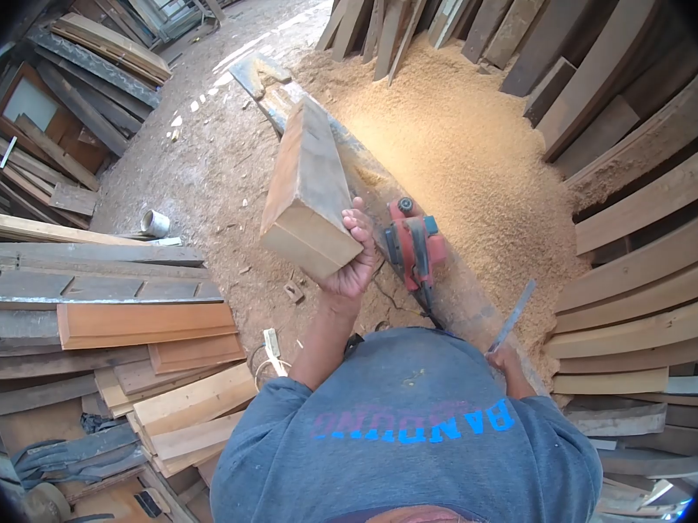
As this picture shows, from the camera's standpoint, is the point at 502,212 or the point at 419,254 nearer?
the point at 419,254

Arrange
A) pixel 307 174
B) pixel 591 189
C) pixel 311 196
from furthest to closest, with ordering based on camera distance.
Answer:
pixel 591 189 > pixel 307 174 > pixel 311 196

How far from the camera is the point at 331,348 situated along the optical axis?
0.40m

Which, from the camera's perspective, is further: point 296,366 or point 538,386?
point 538,386

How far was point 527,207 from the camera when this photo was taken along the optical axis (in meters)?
0.79

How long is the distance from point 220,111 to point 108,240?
5.003ft

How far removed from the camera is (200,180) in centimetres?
174.0

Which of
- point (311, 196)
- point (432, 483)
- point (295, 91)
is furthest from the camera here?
point (295, 91)

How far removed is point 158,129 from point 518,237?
10.260 feet

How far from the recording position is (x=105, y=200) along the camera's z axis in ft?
6.38

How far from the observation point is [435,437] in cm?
21.1

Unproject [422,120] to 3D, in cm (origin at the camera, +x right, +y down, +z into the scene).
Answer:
(34.3, -65.9, 109.9)

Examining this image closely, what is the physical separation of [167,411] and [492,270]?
4.874 feet

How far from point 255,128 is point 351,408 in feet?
6.75

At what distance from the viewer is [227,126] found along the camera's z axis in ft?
6.09

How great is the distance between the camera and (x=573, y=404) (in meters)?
0.95

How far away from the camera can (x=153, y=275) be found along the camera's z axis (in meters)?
1.15

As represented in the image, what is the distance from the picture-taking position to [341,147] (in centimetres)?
85.3

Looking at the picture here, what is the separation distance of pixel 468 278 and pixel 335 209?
57.2 centimetres

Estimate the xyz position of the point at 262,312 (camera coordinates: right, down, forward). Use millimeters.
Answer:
(-489, 287, 1457)

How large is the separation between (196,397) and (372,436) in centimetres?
115.2

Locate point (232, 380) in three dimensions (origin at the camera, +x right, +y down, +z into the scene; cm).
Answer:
(-61.1, 62.5, 122.1)

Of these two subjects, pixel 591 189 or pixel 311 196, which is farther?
pixel 591 189
